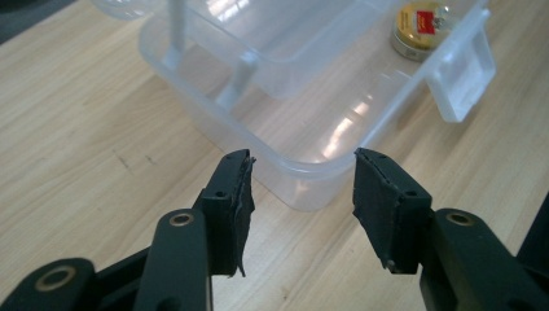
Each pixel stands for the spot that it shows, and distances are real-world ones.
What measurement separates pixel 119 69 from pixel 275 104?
0.20 m

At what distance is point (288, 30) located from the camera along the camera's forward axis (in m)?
0.35

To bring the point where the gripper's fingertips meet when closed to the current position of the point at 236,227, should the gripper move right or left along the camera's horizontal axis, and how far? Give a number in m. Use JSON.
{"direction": "left", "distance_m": 0.020}

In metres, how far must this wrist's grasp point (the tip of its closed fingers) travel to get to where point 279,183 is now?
0.13

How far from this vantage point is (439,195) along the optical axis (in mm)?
243

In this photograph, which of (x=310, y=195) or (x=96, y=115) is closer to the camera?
(x=310, y=195)

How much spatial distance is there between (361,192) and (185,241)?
0.198ft

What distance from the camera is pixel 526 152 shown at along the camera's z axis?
25.4 cm

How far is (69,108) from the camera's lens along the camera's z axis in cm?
31.7

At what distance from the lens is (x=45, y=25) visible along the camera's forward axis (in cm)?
38.9

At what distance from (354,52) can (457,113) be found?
149 millimetres

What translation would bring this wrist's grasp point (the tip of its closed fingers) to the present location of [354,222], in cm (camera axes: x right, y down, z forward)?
(5.8, 4.9, 12.5)

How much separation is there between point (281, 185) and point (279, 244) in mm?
49

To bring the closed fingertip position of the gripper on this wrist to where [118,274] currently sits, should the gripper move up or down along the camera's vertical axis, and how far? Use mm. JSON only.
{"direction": "down", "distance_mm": 20}

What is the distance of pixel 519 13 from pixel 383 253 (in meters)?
0.41

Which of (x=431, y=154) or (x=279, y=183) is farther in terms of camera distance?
(x=431, y=154)

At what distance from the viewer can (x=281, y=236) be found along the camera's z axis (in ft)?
0.78

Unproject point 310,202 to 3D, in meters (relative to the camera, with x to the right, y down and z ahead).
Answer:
(0.030, 0.040, 0.239)

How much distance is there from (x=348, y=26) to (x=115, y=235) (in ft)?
1.11

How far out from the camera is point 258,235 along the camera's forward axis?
23.9 centimetres

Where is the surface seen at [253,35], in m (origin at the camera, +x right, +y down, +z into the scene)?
(-0.027, -0.149, 0.349)

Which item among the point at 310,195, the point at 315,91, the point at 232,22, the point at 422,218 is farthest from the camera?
the point at 232,22

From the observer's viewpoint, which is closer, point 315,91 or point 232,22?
point 315,91

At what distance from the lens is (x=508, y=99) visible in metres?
0.28

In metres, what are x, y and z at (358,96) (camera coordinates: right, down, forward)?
(0.088, -0.062, 0.296)

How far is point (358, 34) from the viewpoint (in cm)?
33.7

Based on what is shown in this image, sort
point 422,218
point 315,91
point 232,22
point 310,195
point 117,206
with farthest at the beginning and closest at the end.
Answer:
point 232,22, point 315,91, point 117,206, point 310,195, point 422,218
